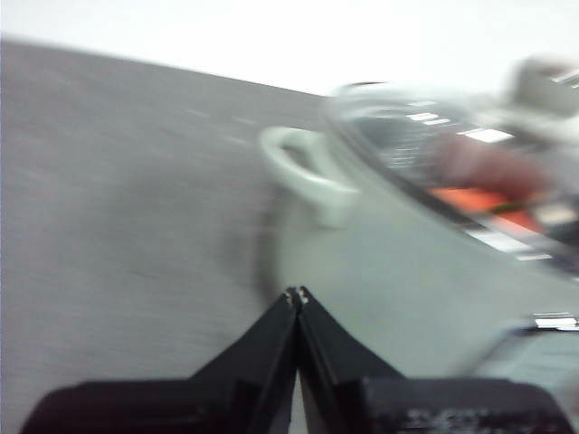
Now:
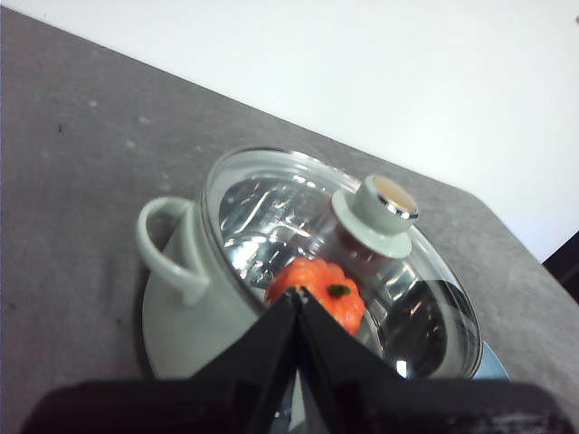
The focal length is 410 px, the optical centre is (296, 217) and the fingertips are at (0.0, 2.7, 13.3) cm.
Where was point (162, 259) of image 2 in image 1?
[295, 169]
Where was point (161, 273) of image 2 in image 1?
[295, 186]
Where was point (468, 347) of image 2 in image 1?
out of view
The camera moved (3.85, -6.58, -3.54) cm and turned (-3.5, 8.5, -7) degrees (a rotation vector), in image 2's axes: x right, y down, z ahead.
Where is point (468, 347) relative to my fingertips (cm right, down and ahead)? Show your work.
Match in image 1: out of view, so can't triangulate
Depth ≈ 31.2 cm
Right of the camera = (x - centre x) × depth / focal length = (468 - 296) × 31.2 / 410 = 13.1 cm
Down from the camera = (y - centre y) × depth / focal length = (347 - 217) × 31.2 / 410 = 9.9 cm
From the fingertips = (right, down, depth) - fingertips = (13.1, 9.9, 31.2) - (0.0, 2.7, 13.3) = (13.1, 7.2, 17.9) cm
Between the fingers? no
